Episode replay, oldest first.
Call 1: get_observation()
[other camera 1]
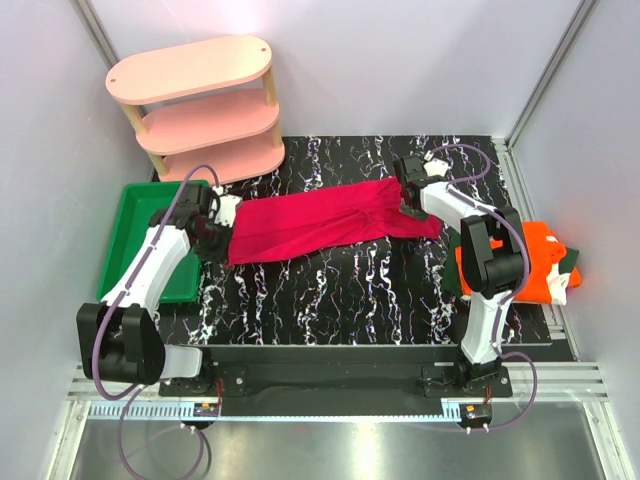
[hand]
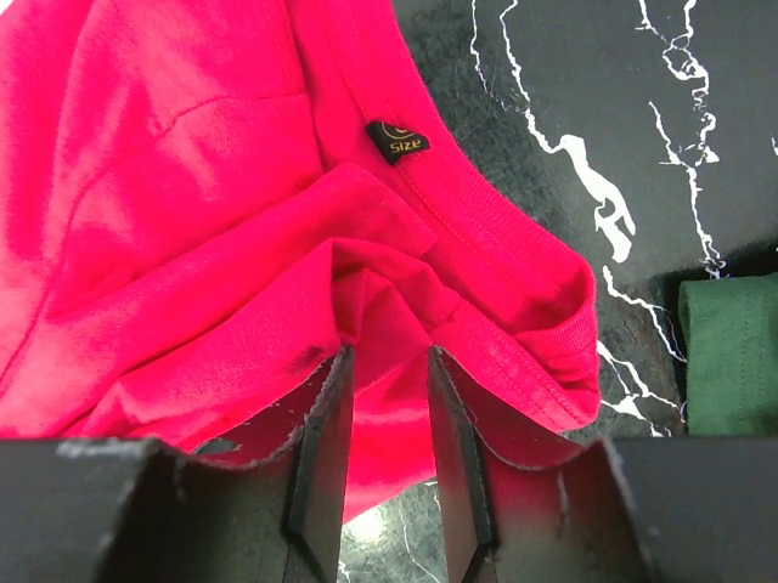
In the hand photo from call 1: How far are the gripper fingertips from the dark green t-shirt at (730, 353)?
Estimated at 0.128 metres.

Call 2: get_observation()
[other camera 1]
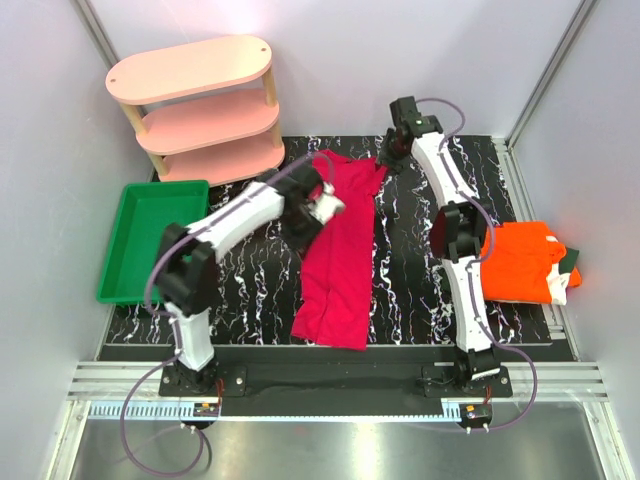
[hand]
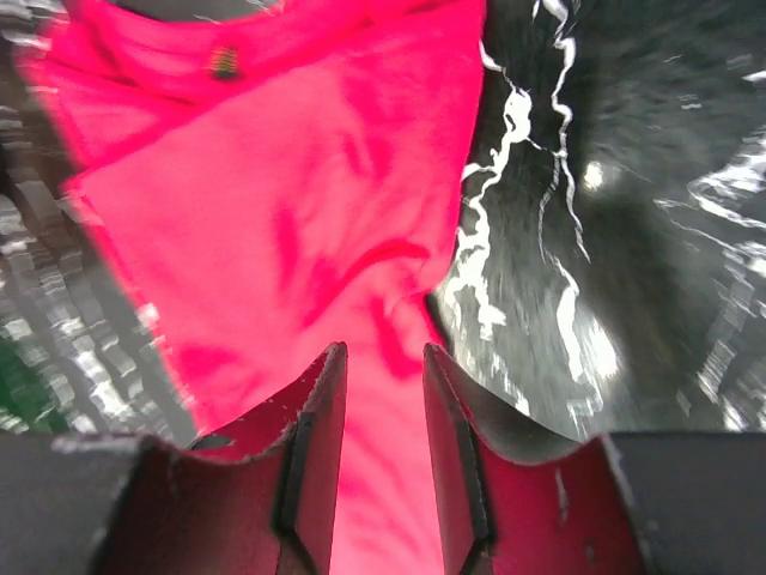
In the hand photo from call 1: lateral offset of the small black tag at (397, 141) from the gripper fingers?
Close to 0.003 metres right.

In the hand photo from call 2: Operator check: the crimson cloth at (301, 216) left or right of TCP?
The answer is left.

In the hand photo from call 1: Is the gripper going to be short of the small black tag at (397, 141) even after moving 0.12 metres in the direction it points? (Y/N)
N

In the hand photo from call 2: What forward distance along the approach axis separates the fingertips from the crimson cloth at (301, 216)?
0.096 metres forward.

